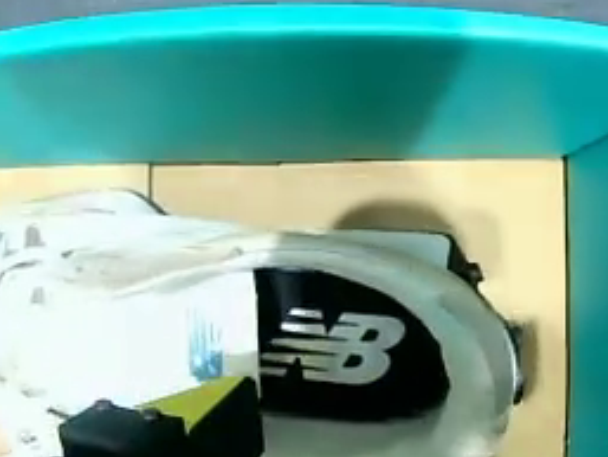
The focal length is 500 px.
Looking at this photo, would you say the point at <313, 188> is nearer to the camera than the shoe at <216, 344>?
=> no
Depth estimate for the point at <46, 138>, please. In centimetres, please.
=> 19.8
How far is the point at <483, 95> beyond the point at <88, 46> as seen from the camera? In centimetres, please.
=> 2.9
How far back from the lens is the point at <486, 275>? In centimetres, please.
=> 23.3
What's the depth of the point at <268, 150> in this frame? In centimetres, please.
=> 21.5
From this vantage point, how far off is the point at <294, 176>? In centimetres, please.
=> 24.1
